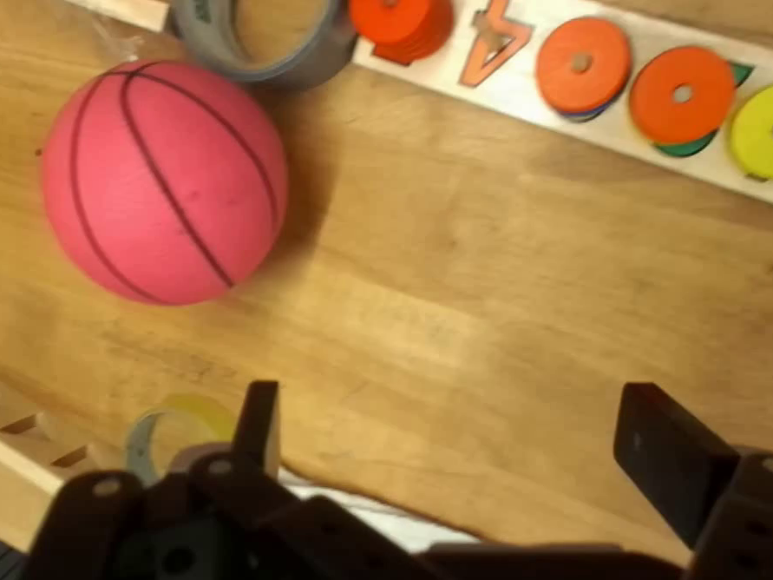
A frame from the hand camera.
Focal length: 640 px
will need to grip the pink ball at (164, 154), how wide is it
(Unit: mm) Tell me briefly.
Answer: The pink ball at (164, 154) measures 111 millimeters across.
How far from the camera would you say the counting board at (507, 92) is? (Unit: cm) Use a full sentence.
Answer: The camera sees the counting board at (507, 92) at a depth of 29.8 centimeters.
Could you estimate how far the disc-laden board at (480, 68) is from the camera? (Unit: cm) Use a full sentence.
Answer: The distance from the camera to the disc-laden board at (480, 68) is 29.9 centimeters.
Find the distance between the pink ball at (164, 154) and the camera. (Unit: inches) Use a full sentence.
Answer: The distance from the camera to the pink ball at (164, 154) is 10.6 inches.
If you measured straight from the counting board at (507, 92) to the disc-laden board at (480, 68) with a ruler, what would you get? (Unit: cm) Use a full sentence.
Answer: Taking depth into account, the counting board at (507, 92) and the disc-laden board at (480, 68) are 1.7 centimeters apart.
